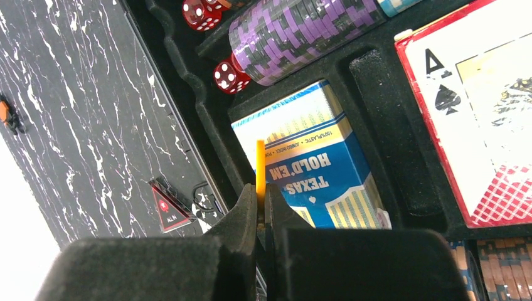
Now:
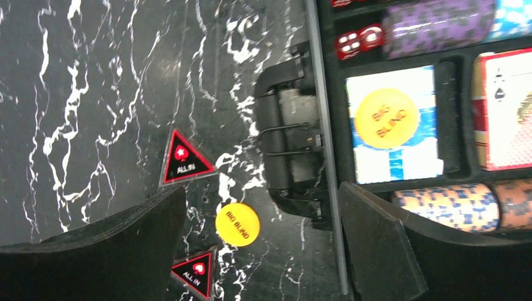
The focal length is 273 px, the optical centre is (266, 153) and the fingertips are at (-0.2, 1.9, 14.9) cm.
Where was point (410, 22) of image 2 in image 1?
[250, 41]
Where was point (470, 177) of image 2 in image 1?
[448, 232]
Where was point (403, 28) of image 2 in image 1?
[245, 52]
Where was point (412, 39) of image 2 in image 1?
[266, 61]
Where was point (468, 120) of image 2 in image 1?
[425, 141]
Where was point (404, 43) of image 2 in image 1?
[261, 69]
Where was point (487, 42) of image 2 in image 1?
[395, 16]
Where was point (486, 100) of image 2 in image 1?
[429, 114]
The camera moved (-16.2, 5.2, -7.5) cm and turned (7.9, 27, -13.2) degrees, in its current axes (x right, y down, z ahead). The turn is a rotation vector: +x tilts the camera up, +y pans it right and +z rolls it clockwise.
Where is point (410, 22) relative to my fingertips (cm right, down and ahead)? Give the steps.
Same point in image 1: (250, 41)
Lens distortion: small
With the camera's turn undone = (250, 41) rotated by (-7.9, -27, 13.2) degrees = (138, 56)
Shift in x = 138 − 410 = -272 px
Pixels from centre = 138 − 266 = -128 px
Depth = (focal length × move right − pixels from centre × move ahead) ÷ shift = (273 × (-16.2) − (-128) × (-7.5)) ÷ (-272) = (-4422.6 − 960) ÷ (-272) = -5382.6 ÷ (-272) = 19.8 cm
Right of the camera ≈ 10.6 cm
Down from the camera ≈ -9.6 cm
Offset = (right, down, depth) − fingertips = (10.6, -9.6, 19.8) − (-0.2, 1.9, 14.9) = (10.8, -11.5, 4.9) cm
Between the fingers? no
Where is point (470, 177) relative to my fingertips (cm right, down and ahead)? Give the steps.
Same point in image 1: (448, 232)
Lens distortion: small
With the camera's turn undone = (448, 232) rotated by (-7.9, -27, 13.2) degrees = (280, 281)
Shift in x = 280 − 470 = -190 px
Pixels from centre = 280 − 266 = 14 px
Depth = (focal length × move right − pixels from centre × move ahead) ÷ shift = (273 × (-16.2) − 14 × (-7.5)) ÷ (-190) = (-4422.6 − (-105)) ÷ (-190) = -4317.6 ÷ (-190) = 22.7 cm
Right of the camera ≈ 17.2 cm
Down from the camera ≈ 2.0 cm
Offset = (right, down, depth) − fingertips = (17.2, 2.0, 22.7) − (-0.2, 1.9, 14.9) = (17.4, 0.1, 7.8) cm
Between the fingers? no
